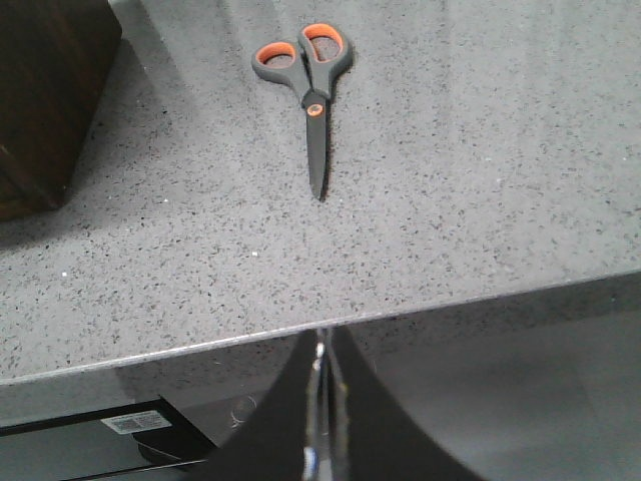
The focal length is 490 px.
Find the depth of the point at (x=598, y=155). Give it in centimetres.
27.3 cm
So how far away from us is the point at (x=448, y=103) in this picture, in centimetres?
32.9 cm
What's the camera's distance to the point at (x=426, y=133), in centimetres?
31.4 cm
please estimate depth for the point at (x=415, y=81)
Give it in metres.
0.353 m
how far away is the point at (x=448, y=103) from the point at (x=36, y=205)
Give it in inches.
11.1 in
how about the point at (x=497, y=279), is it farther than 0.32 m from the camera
no
